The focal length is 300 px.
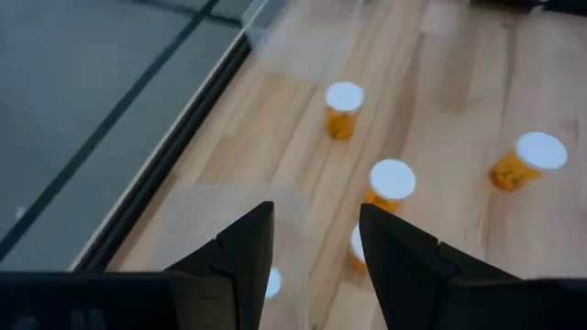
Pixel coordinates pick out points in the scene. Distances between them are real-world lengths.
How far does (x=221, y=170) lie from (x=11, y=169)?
1606 mm

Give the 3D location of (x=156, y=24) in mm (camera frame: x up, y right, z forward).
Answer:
(900, -875, 1846)

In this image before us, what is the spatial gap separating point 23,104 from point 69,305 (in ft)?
7.039

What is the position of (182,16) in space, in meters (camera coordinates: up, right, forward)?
(0.957, -0.722, 1.869)

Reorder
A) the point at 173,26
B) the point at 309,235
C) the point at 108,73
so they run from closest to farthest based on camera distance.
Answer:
the point at 309,235, the point at 108,73, the point at 173,26

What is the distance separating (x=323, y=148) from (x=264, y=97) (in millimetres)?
123

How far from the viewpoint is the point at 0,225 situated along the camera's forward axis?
125.6cm

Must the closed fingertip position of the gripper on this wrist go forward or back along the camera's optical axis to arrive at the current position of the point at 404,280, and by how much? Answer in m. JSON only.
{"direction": "back", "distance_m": 0.037}

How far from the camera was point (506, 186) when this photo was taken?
35.2 cm

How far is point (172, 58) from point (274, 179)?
1614 mm

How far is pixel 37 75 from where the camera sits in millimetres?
1682

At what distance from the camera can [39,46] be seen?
180.0 cm

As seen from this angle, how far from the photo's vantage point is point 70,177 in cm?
135.6

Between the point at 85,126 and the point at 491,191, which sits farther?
the point at 85,126

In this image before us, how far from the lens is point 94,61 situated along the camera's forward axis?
5.629ft

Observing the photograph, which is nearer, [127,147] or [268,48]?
[268,48]

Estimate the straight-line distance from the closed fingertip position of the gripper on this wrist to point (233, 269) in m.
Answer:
0.054

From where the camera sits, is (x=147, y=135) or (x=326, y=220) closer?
(x=326, y=220)

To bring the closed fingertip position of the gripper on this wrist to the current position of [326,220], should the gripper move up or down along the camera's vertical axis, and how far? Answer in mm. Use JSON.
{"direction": "down", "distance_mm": 43}

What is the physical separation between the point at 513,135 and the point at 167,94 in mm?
1561

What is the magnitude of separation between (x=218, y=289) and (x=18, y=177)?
1.834 meters

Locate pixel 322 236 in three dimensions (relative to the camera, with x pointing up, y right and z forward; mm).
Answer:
(-79, 30, 340)

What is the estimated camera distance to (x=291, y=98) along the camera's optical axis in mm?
439

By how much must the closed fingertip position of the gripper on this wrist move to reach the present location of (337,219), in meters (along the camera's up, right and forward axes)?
(-0.042, 0.039, 0.239)

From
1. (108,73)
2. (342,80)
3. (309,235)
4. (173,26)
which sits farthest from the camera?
(173,26)

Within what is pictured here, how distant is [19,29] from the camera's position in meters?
1.872

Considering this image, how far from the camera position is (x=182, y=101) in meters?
1.536
